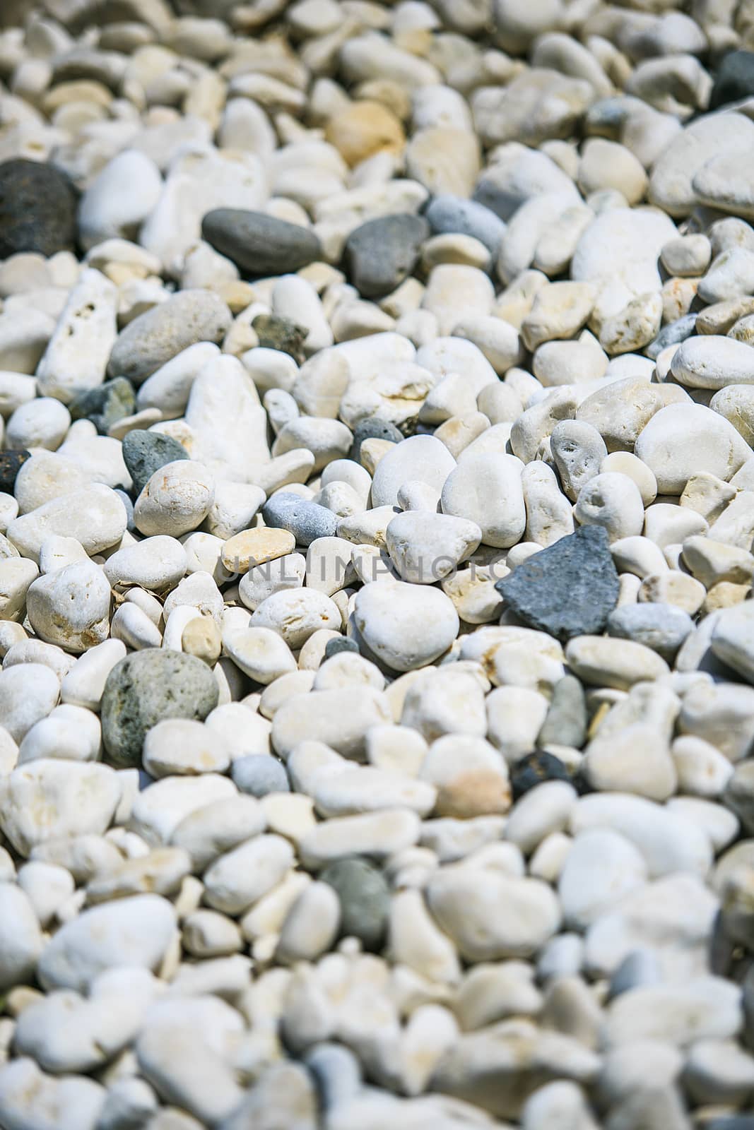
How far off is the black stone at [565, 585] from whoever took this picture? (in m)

~0.458 metres

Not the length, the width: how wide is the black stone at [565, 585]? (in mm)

~35 millimetres

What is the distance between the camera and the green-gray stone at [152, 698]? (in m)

~0.446 metres

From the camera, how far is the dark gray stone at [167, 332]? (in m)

~0.586 metres

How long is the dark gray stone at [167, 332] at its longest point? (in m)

~0.054 metres

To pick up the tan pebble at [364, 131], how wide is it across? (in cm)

~3.8 centimetres

